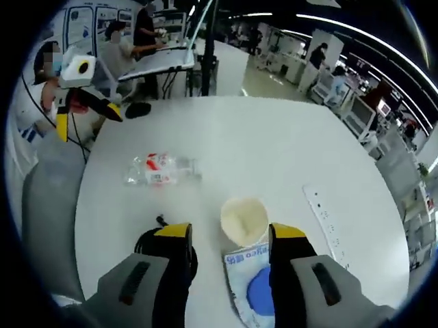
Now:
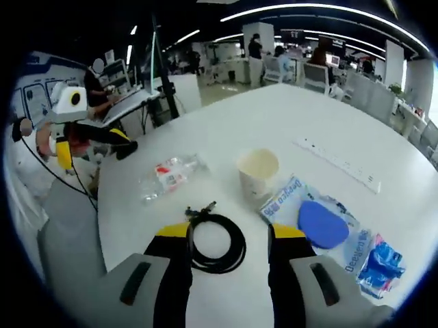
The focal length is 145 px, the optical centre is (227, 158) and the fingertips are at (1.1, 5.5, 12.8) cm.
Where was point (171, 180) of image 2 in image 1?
[157, 178]
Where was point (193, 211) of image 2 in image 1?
[164, 221]
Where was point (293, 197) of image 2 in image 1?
[261, 258]
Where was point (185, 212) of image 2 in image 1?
[156, 219]
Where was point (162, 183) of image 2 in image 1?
[147, 178]
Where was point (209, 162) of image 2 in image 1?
[205, 172]
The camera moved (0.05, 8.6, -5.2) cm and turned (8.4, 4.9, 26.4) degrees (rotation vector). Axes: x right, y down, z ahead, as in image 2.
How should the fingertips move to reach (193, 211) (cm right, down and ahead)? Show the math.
Same point in image 1: (164, 221)
Lens distortion: too large to triangulate
Depth ~ 24.4 cm
Right of the camera ~ -6.1 cm
Down from the camera ~ 9.5 cm
Offset = (right, down, depth) - fingertips = (-6.1, 9.5, 24.4) - (1.1, 5.5, 12.8) = (-7.2, 4.0, 11.6) cm
Between the fingers? no
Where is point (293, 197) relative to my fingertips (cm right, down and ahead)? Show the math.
Same point in image 1: (261, 258)
Lens distortion: too large to triangulate
Depth ~ 23.8 cm
Right of the camera ~ 11.9 cm
Down from the camera ~ 7.1 cm
Offset = (right, down, depth) - fingertips = (11.9, 7.1, 23.8) - (1.1, 5.5, 12.8) = (10.8, 1.6, 11.0) cm
Between the fingers? no
